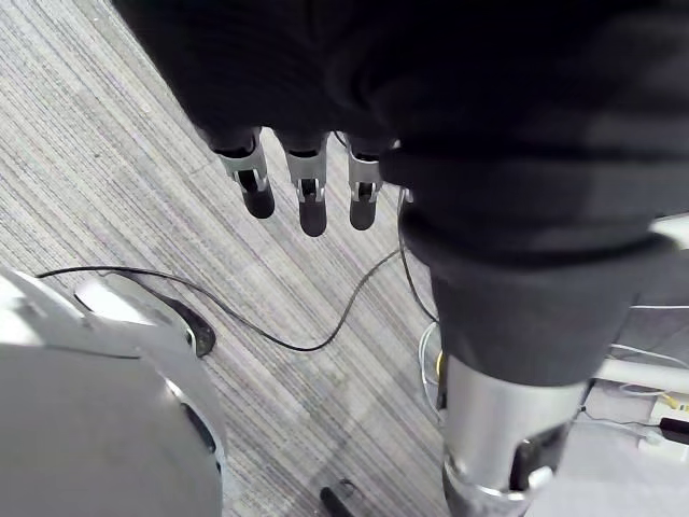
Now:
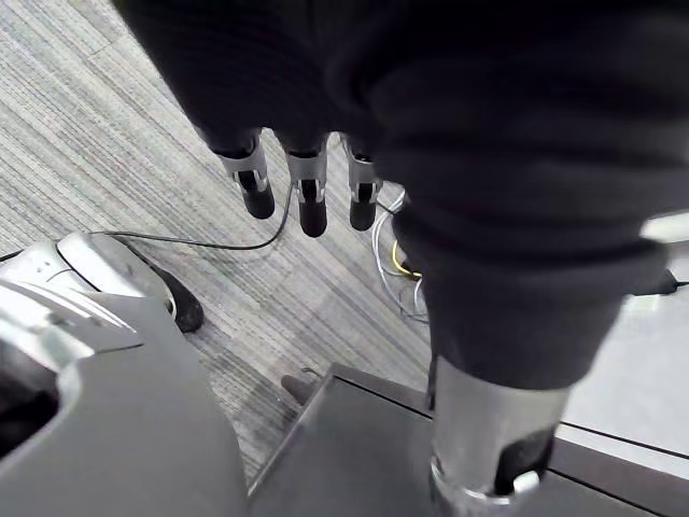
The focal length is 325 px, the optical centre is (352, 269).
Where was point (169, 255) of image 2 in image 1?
[235, 365]
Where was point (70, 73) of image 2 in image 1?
[170, 190]
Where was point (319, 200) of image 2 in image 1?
on the gripper
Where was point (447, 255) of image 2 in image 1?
on the gripper
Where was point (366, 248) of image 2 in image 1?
[412, 357]
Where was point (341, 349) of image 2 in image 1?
[379, 460]
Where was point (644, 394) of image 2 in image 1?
out of view
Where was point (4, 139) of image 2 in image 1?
[102, 253]
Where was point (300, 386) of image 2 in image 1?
[344, 511]
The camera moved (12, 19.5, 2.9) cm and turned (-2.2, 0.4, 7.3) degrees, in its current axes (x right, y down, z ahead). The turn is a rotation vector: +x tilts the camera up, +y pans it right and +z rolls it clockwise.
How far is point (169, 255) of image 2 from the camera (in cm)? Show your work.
In image 1: (235, 365)
Lens distortion: small
Without the rotation = (235, 365) rotated by (2.2, -0.4, -7.3) degrees = (246, 366)
Disparity in y = 366 - 255 = 111 px
Pixels from centre = 366 - 269 = 97 px
Depth = (focal length * move down - pixels from centre * move ahead) / disparity = (325 * 19.5 - 97 * 2.9) / 111 = (6337.5 - 281.3) / 111 = 6056.2 / 111 = 54.6 cm
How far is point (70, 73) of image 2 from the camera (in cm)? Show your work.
In image 1: (170, 190)
Lens distortion: small
Without the rotation = (170, 190) rotated by (2.2, -0.4, -7.3) degrees = (156, 201)
Disparity in y = 201 - 73 = 128 px
Pixels from centre = 201 - 269 = -68 px
Depth = (focal length * move down - pixels from centre * move ahead) / disparity = (325 * 19.5 - (-68) * 2.9) / 128 = (6337.5 - (-197.2)) / 128 = 6534.7 / 128 = 51.1 cm
